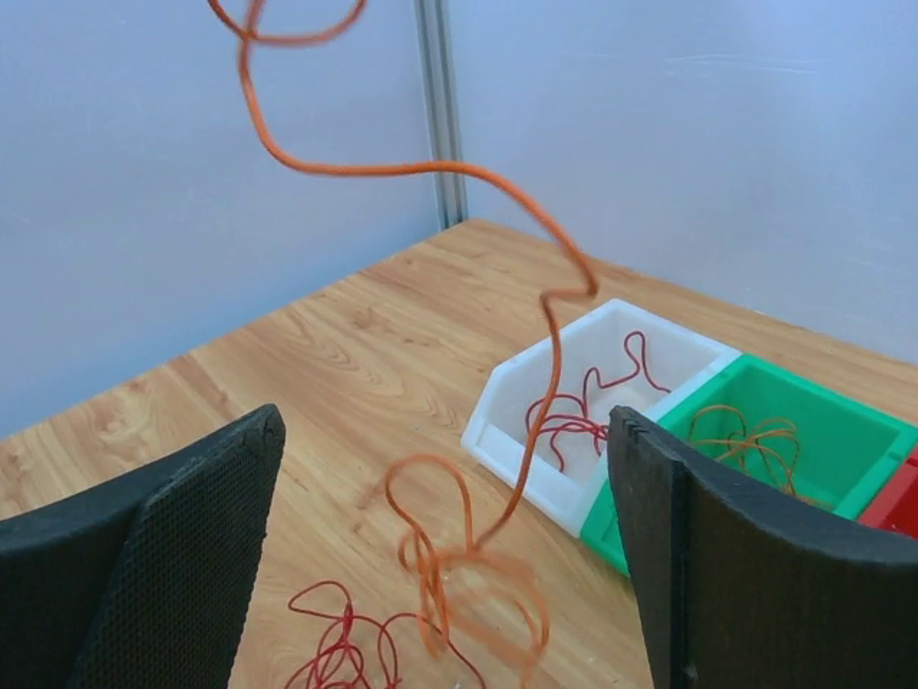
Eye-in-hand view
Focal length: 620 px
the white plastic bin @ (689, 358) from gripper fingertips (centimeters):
37.2
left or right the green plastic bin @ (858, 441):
right
